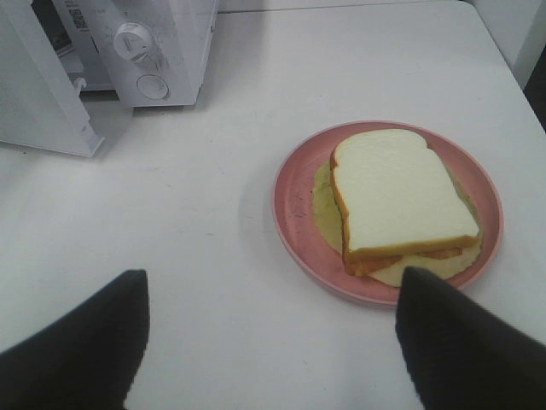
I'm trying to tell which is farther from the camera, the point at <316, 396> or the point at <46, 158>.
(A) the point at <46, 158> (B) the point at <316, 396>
(A) the point at <46, 158>

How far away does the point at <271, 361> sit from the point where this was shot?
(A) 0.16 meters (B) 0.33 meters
(B) 0.33 meters

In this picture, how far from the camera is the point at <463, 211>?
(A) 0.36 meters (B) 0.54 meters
(A) 0.36 meters

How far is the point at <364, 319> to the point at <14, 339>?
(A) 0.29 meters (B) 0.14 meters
(A) 0.29 meters

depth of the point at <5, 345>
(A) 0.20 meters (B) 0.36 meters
(B) 0.36 meters

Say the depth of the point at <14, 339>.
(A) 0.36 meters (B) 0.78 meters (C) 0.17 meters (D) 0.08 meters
(A) 0.36 meters

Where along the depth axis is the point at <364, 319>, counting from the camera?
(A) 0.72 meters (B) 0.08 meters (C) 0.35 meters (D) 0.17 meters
(C) 0.35 meters

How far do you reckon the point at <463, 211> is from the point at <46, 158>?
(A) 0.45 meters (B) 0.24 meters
(A) 0.45 meters

